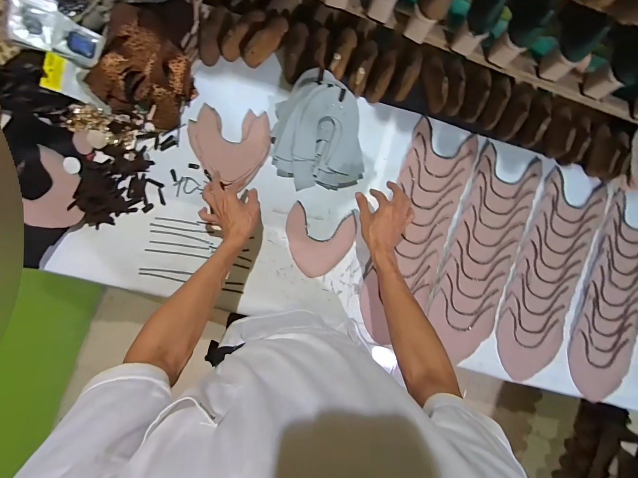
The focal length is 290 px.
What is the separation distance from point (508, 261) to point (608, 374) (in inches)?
15.22

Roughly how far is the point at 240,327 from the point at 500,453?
461 millimetres

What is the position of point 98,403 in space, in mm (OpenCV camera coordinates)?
(-210, 156, 280)

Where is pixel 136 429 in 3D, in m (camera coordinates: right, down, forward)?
(-0.161, 0.167, 0.259)

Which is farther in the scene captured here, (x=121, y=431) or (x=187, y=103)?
(x=187, y=103)

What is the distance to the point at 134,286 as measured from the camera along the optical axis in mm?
665

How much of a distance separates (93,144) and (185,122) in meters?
0.207

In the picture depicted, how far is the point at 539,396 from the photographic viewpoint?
1570mm

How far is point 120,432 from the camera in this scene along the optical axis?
0.250m

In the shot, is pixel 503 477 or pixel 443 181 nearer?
pixel 503 477

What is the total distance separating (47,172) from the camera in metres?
0.646

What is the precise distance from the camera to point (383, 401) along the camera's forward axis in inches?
12.67

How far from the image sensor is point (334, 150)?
0.667m

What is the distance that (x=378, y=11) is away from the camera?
583 millimetres

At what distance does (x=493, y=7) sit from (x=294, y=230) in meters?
0.573

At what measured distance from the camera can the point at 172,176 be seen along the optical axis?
69.2 cm

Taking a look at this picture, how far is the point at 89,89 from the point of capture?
62.6 cm

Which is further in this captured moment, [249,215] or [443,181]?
[443,181]

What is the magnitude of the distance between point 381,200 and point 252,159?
323mm

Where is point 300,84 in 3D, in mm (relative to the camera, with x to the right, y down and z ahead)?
(-42, -350, 669)

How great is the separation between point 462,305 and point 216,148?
0.711 metres

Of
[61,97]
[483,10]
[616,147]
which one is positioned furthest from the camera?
[616,147]

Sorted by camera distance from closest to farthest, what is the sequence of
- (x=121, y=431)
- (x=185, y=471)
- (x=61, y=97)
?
(x=185, y=471), (x=121, y=431), (x=61, y=97)
